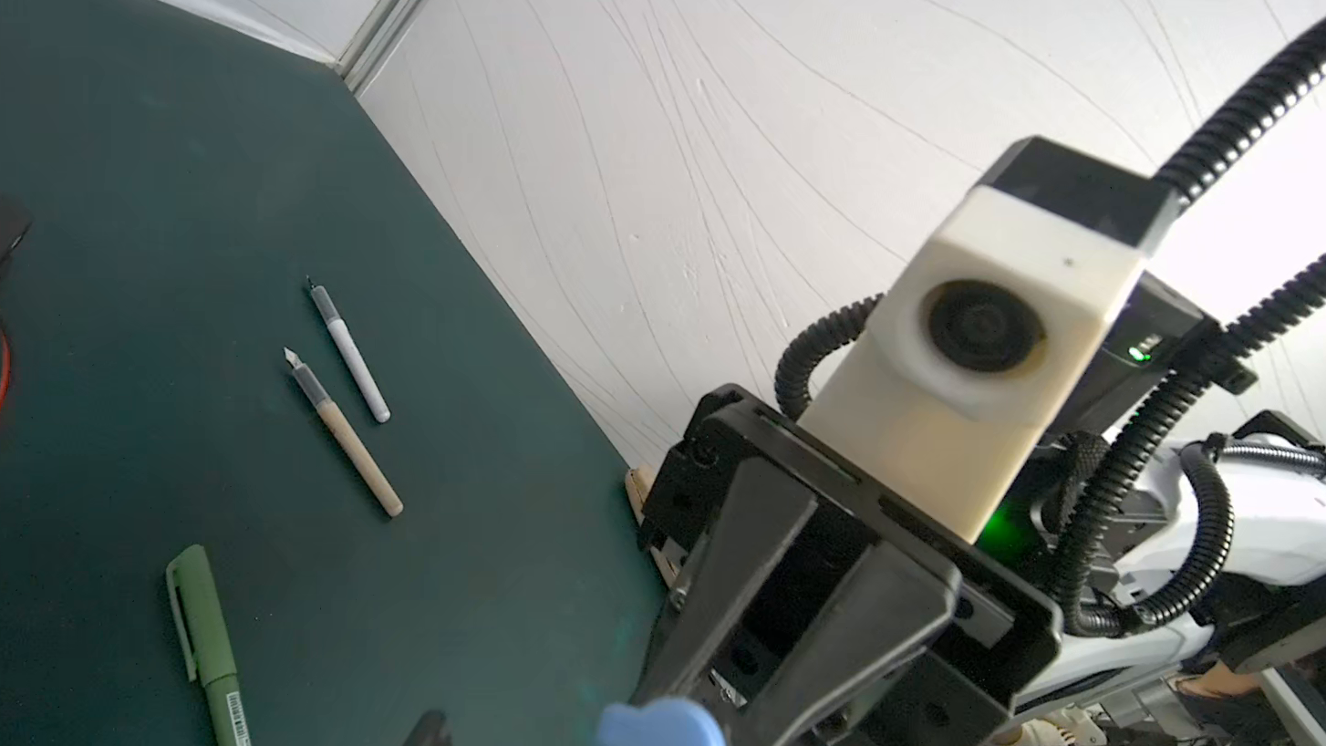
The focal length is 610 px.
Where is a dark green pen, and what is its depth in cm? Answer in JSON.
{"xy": [198, 616], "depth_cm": 26.4}
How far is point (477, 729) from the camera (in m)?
0.351
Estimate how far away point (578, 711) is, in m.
0.421
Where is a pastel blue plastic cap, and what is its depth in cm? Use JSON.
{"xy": [667, 739], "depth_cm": 7.7}
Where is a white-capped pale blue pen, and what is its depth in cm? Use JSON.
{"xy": [320, 294], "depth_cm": 45.7}
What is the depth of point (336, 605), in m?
0.329
